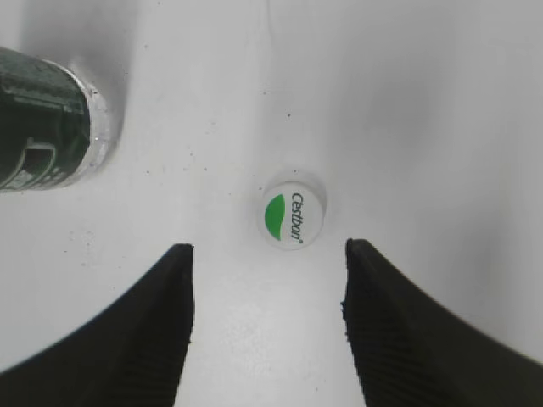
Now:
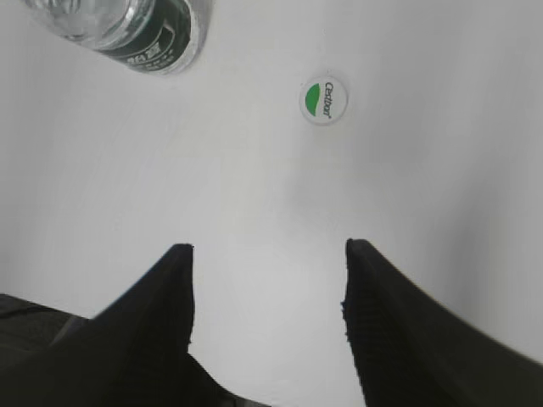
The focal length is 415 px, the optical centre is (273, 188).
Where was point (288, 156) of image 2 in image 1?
[245, 287]
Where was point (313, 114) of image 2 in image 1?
[277, 237]
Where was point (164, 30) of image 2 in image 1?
[30, 152]
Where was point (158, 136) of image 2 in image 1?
[63, 262]
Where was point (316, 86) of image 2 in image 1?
[279, 198]
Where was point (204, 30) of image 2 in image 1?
[120, 117]
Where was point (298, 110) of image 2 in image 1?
[256, 224]
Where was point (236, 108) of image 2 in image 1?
[170, 221]
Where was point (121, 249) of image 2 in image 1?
out of view
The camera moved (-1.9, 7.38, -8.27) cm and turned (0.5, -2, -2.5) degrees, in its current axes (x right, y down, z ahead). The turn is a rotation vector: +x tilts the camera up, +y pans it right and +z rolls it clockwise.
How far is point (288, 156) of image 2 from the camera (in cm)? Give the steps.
Match in image 1: (245, 287)
Lens distortion: small
Without the rotation = (245, 287) rotated by (-0.5, 2, 2.5) degrees = (255, 290)
Parallax in y = 290 - 156 = 134 px
Pixels from centre = 290 - 188 = 102 px
Depth = (focal length × move down - pixels from centre × move ahead) / parallax = (415 × 7.38 - 102 × (-8.27)) / 134 = (3062.7 - (-843.54)) / 134 = 3906.24 / 134 = 29.2 cm
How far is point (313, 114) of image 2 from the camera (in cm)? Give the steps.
Match in image 1: (277, 237)
Lens distortion: small
Without the rotation = (277, 237) rotated by (-0.5, 2, 2.5) degrees = (289, 241)
Parallax in y = 241 - 114 = 127 px
Pixels from centre = 241 - 188 = 53 px
Depth = (focal length × move down - pixels from centre × move ahead) / parallax = (415 × 7.38 - 53 × (-8.27)) / 127 = (3062.7 - (-438.31)) / 127 = 3501.01 / 127 = 27.6 cm
